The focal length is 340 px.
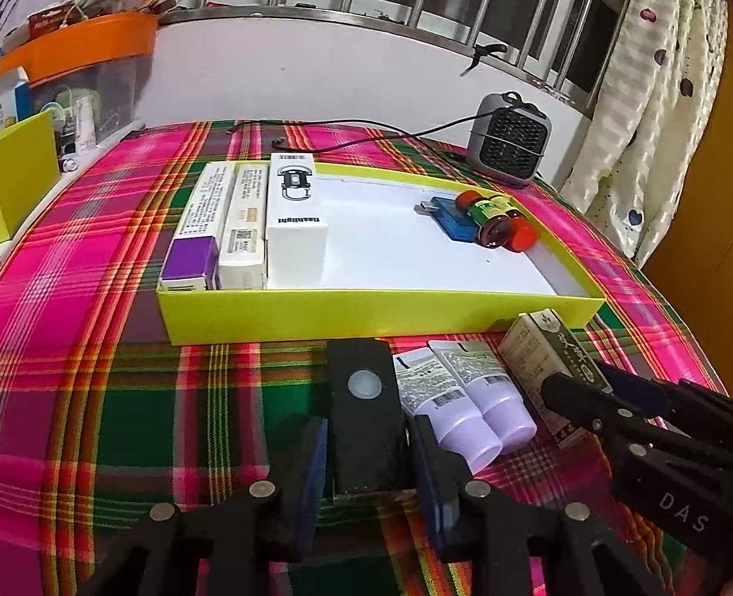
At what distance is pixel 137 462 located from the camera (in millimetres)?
98

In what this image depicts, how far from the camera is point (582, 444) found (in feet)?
0.478

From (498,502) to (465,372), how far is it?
87 mm

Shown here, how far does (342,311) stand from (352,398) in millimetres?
47

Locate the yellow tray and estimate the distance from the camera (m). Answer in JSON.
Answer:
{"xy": [373, 324], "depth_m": 0.164}

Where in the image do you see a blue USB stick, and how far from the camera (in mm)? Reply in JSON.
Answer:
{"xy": [449, 221], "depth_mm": 267}

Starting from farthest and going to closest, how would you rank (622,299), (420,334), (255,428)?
(622,299) → (420,334) → (255,428)

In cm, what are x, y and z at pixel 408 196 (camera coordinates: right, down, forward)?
(3.7, -9.0, 28.4)

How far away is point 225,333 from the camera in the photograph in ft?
0.472

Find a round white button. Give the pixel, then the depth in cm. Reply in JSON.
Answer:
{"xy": [365, 384], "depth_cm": 12.0}

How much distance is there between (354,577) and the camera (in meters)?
0.087

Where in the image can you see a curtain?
[646, 116]

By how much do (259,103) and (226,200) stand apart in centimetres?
52.7

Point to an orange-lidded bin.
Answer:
(77,57)

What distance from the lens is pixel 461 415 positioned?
123mm

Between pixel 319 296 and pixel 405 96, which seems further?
pixel 405 96

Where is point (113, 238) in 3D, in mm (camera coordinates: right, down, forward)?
(-184, -49, 192)

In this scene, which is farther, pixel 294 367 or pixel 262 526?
pixel 294 367

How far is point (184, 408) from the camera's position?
12.1 cm

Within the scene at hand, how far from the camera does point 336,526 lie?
10.0 cm

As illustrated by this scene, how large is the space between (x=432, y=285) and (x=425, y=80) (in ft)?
1.997

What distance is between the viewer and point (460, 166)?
475mm
